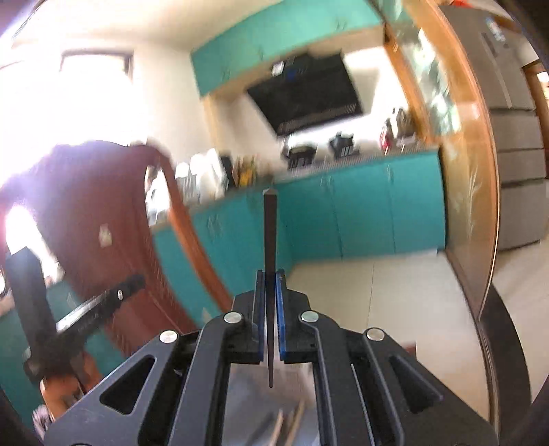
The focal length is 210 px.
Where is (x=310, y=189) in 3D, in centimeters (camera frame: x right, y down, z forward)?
(28.3, -25.2, 152.7)

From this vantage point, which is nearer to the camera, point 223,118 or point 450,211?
point 450,211

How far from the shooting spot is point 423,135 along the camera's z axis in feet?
4.287

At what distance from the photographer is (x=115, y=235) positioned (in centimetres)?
29.2

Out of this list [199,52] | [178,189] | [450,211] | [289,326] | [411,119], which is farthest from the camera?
[199,52]

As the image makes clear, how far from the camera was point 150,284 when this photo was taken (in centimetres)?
32.2

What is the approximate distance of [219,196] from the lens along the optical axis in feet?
3.638

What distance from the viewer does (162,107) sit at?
1.380m

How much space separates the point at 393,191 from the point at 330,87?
98.2 centimetres

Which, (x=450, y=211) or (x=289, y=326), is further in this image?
(x=450, y=211)

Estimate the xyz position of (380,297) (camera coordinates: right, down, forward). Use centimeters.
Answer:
(65.2, 44.6, 109.6)

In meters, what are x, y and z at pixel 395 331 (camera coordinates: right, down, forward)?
(0.613, 0.535, 0.811)

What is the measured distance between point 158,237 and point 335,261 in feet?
4.359

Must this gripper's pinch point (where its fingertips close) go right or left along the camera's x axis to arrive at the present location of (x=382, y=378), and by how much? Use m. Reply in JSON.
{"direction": "right", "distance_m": 0.035}

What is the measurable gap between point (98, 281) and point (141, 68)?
1886 millimetres

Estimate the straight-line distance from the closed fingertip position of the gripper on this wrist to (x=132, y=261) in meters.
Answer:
0.306

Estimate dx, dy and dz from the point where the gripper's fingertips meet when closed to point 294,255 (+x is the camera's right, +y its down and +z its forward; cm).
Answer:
(19.1, 23.2, 164.7)

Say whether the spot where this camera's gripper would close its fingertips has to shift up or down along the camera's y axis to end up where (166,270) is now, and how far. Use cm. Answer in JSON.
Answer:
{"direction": "down", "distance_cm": 15.6}

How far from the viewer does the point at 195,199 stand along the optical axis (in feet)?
3.470

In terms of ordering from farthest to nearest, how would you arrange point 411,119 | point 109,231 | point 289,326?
point 411,119 > point 109,231 > point 289,326

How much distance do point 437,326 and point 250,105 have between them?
2.441 meters

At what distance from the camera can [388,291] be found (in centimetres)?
111.3

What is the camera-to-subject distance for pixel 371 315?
992 mm

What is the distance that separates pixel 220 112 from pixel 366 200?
1.656 meters

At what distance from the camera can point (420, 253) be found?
128.4 cm

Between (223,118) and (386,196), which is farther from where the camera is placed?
(223,118)

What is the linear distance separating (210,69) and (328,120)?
1.250 meters
